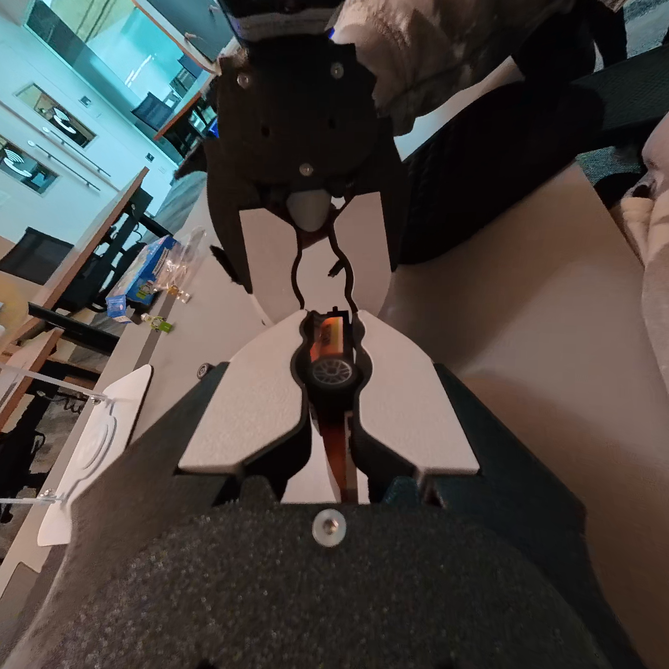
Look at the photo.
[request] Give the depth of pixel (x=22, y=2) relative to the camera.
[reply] About 375.9 centimetres
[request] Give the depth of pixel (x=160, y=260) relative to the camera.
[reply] About 59.2 centimetres
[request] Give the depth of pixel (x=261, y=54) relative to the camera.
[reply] About 11.8 centimetres
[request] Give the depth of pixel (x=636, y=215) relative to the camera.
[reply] About 15.4 centimetres
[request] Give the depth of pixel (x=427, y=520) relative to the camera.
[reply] About 5.0 centimetres
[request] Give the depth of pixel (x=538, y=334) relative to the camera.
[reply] About 16.3 centimetres
